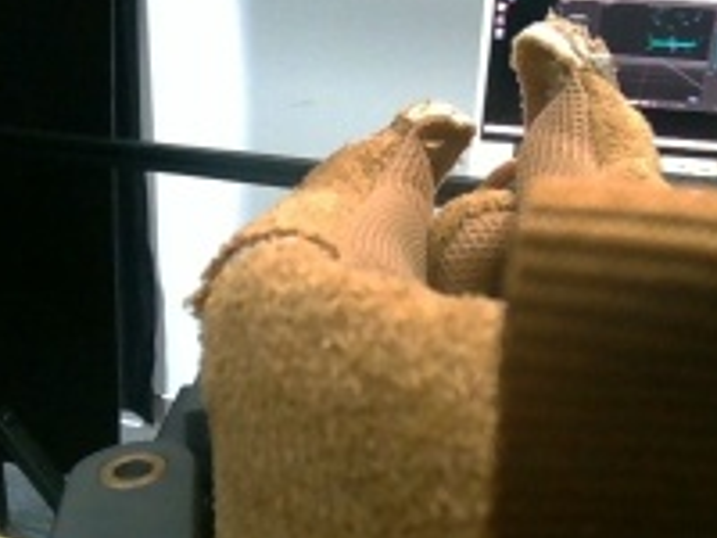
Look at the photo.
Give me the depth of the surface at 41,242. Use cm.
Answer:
135.6 centimetres
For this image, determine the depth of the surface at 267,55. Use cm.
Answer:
161.4 centimetres
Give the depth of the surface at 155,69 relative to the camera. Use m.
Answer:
1.690 metres
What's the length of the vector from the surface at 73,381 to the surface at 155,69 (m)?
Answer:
0.689 metres
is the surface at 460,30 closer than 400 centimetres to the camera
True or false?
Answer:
True
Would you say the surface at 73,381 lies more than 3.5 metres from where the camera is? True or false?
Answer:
False
